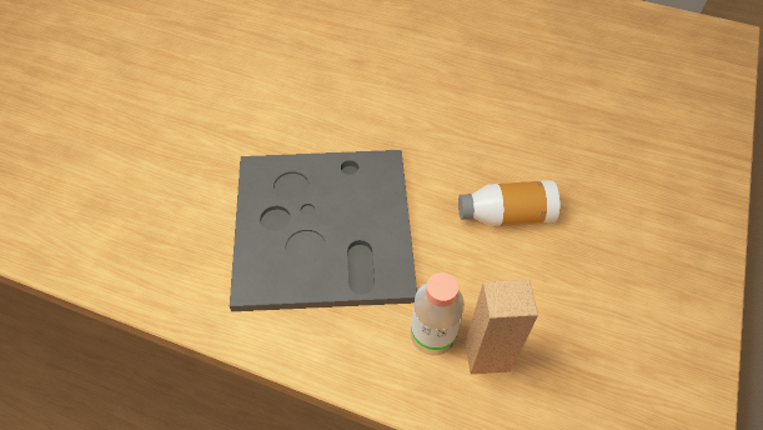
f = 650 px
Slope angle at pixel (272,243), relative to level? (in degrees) 0
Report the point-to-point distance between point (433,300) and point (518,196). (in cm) 20.4
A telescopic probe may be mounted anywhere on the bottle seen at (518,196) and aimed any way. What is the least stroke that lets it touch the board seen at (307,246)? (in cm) 6.1
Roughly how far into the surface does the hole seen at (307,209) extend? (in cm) 0.4
